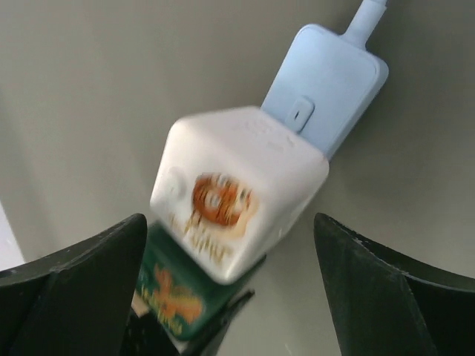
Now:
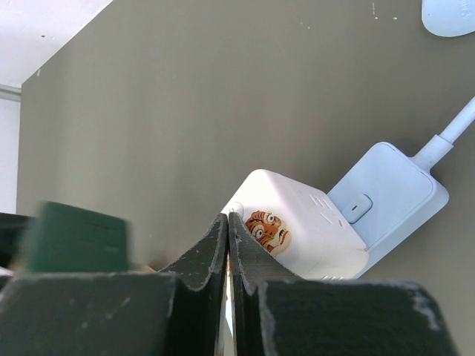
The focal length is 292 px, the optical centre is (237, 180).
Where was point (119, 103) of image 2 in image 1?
[61, 102]
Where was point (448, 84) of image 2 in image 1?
out of view
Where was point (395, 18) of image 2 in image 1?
out of view
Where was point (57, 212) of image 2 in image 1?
moved
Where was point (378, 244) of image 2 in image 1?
moved
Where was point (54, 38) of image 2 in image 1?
out of view
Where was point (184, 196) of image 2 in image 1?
hidden
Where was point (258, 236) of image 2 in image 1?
moved
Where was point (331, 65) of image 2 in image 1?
out of view
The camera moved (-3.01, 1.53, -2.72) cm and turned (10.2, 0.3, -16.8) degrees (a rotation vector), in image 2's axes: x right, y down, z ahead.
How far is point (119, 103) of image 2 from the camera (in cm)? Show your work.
In image 1: (61, 102)
Lens distortion: small
With the camera's turn undone = (61, 102) rotated by (-10.2, -0.3, 16.8) degrees = (88, 110)
Parallax in x = 88 - 119 = -31 px
Pixels from centre = 88 - 237 = -149 px
Depth = (focal length * move right - pixels from centre * move ahead) / parallax = (292 * (-3.01) - (-149) * (-2.72)) / (-31) = (-878.92 - 405.28) / (-31) = -1284.2 / (-31) = 41.4 cm
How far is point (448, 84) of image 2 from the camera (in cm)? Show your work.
In image 1: out of view, so can't triangulate
Depth ~ 16.6 cm
